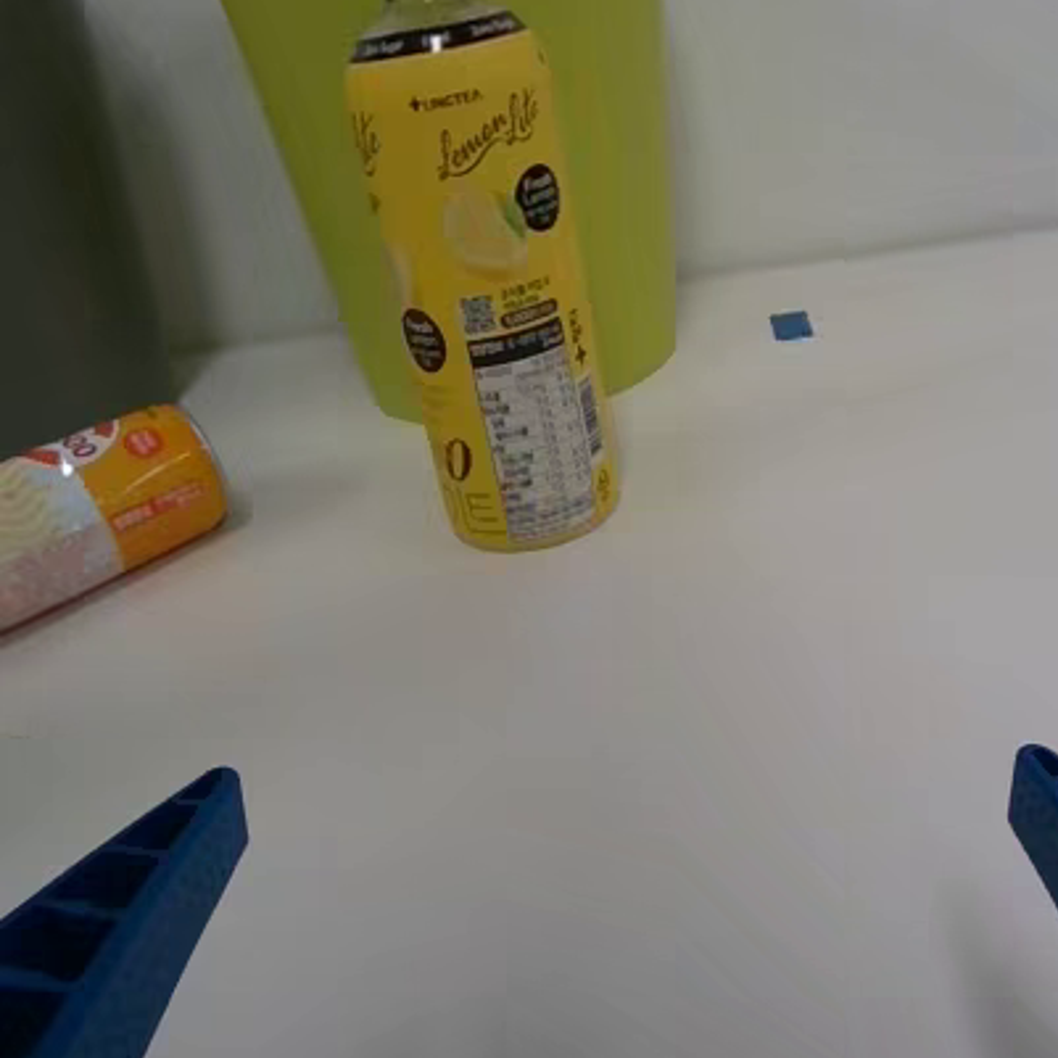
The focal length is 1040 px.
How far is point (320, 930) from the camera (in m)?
0.228
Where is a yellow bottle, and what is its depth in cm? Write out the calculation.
Location: (455, 130)
Endpoints: (381, 228), (568, 195)
Span in the image = sqrt((568 - 381)**2 + (228 - 195)**2) = 190 px
Real span ~ 5.8 cm
Depth = focal length * real span / span in the image = 1040 * 5.8 / 190 = 31.7 cm
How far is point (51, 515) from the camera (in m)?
0.353
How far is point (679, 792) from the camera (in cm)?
24.9
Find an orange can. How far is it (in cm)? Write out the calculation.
Location: (106, 499)
Endpoints: (60, 442), (121, 571)
Span in the image = sqrt((121 - 60)**2 + (571 - 442)**2) = 143 px
Real span ~ 5.0 cm
Depth = focal length * real span / span in the image = 1040 * 5.0 / 143 = 36.4 cm
